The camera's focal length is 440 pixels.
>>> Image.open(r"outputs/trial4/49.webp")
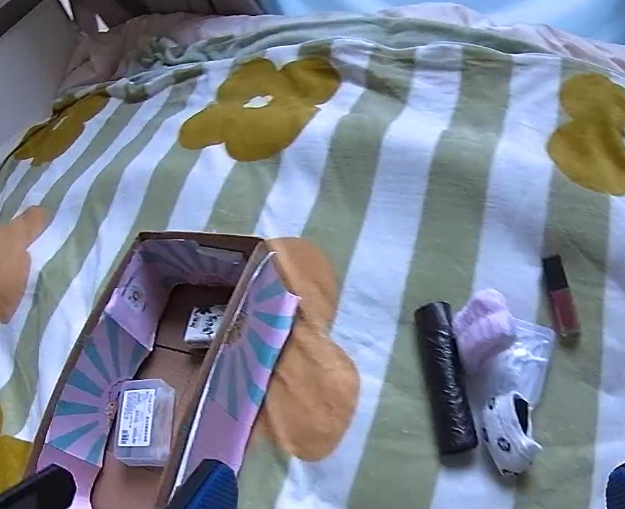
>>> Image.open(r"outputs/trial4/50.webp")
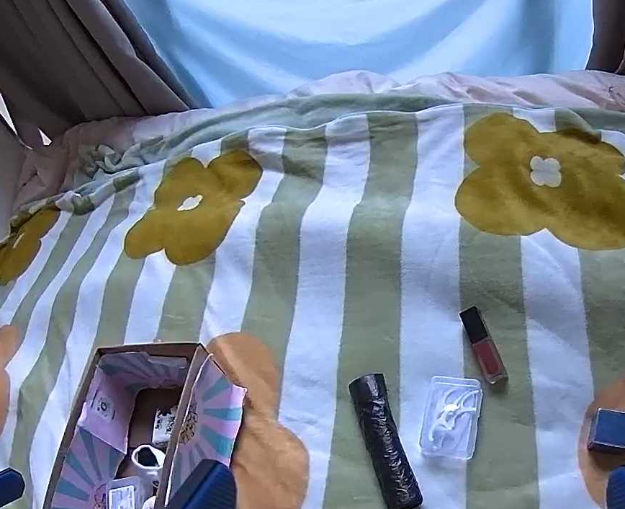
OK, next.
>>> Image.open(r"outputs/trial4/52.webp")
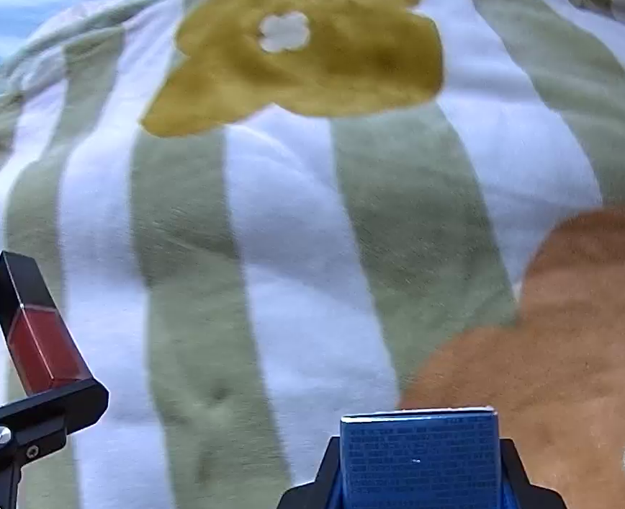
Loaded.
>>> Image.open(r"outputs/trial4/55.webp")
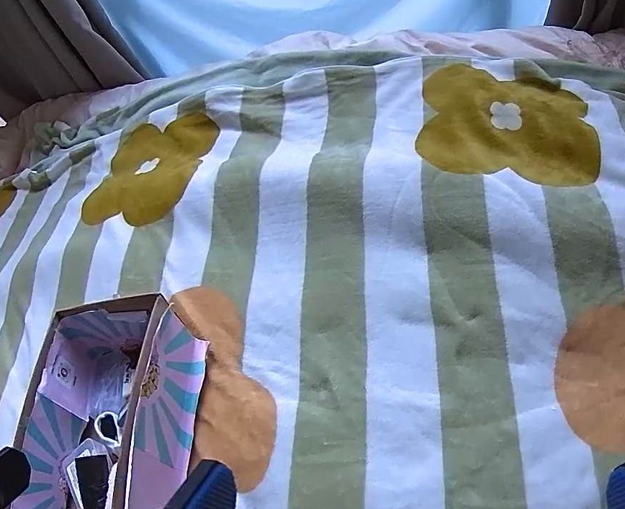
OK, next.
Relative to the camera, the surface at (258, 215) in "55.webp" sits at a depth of 57.3 cm.
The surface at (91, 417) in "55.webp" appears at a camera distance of 47.8 cm.
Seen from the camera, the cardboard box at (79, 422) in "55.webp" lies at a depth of 45.6 cm.
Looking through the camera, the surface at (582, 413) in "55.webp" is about 33.3 cm away.
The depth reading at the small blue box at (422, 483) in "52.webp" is 8.5 cm.
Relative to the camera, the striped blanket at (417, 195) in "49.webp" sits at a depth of 50.7 cm.
